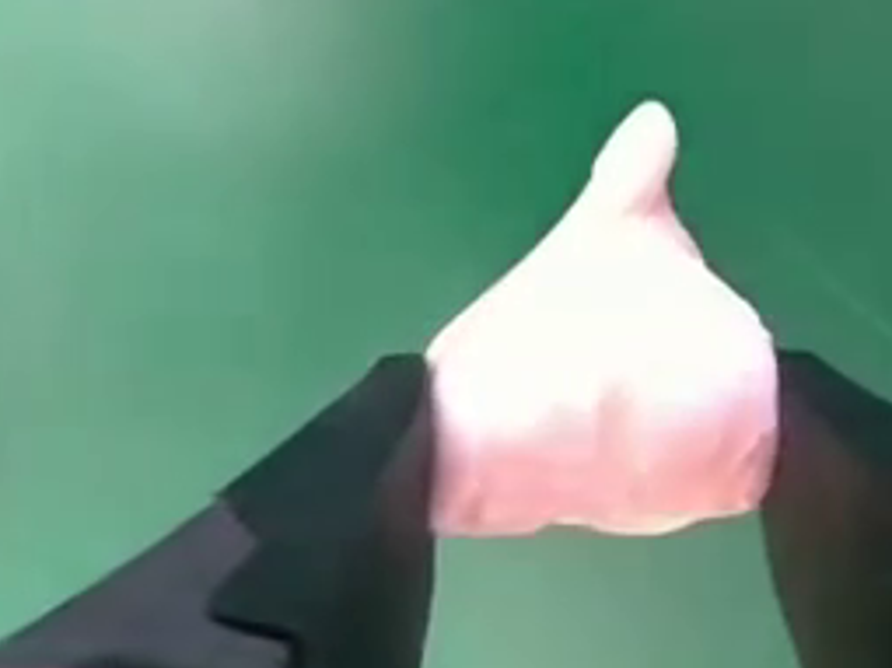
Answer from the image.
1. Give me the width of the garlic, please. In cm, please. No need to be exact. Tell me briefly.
Measured across, the garlic comes to 3 cm.
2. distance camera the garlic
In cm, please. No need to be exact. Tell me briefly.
The camera is separated from the garlic by 10 cm.
